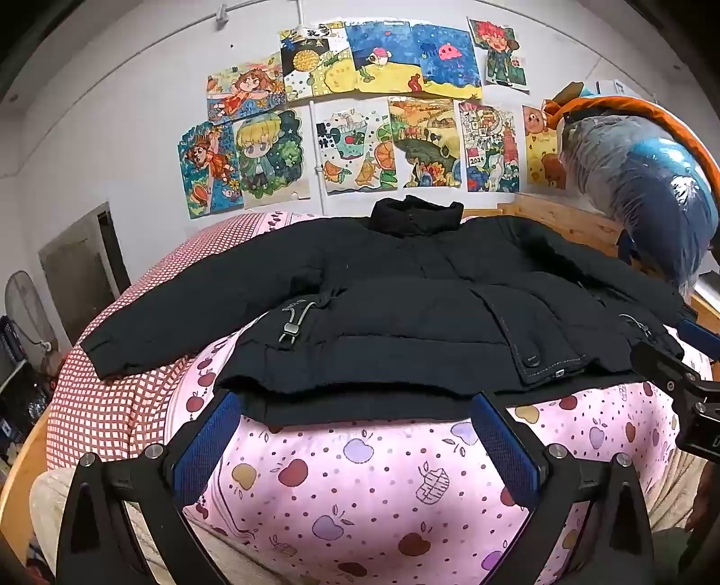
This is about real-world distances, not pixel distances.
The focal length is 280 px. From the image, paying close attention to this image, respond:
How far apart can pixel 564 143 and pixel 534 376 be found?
2.550 ft

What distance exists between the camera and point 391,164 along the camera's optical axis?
894 mm

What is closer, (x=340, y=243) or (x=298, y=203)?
(x=340, y=243)

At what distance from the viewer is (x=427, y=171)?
35.76 inches

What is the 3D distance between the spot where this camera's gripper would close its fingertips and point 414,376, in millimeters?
49

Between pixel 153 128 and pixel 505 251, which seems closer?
pixel 505 251

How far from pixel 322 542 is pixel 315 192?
99.6cm

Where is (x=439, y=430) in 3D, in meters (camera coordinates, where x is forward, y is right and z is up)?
(0.146, 0.048, -0.069)

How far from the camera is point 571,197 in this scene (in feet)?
3.058

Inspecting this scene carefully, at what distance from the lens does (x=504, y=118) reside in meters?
0.801

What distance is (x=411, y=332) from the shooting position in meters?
0.194

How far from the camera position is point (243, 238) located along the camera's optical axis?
1.657ft

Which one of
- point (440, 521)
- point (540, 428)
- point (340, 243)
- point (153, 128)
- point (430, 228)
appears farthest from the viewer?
point (153, 128)

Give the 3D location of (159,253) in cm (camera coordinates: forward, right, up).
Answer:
(100.4, -87.9, 25.9)

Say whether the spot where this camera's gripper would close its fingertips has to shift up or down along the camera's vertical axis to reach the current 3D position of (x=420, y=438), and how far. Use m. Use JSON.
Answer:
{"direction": "down", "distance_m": 0.037}

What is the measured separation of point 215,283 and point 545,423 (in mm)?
384

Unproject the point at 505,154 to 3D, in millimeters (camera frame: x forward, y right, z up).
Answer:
(870, 601, 632)

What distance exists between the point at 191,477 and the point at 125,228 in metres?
1.426

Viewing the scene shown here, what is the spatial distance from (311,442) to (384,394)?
0.170ft

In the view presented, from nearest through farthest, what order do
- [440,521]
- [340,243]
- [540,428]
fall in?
[440,521] → [540,428] → [340,243]

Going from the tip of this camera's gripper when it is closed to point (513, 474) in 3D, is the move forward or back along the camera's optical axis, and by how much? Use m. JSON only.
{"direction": "back", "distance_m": 0.065}

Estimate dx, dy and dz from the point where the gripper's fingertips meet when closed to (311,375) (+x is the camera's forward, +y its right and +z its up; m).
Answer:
(0.033, -0.027, -0.004)

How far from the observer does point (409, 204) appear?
0.645 m

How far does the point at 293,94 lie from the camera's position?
2.459ft

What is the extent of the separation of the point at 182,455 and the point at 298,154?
1014 mm

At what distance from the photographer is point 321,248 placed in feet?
1.627

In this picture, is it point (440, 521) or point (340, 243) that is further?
point (340, 243)
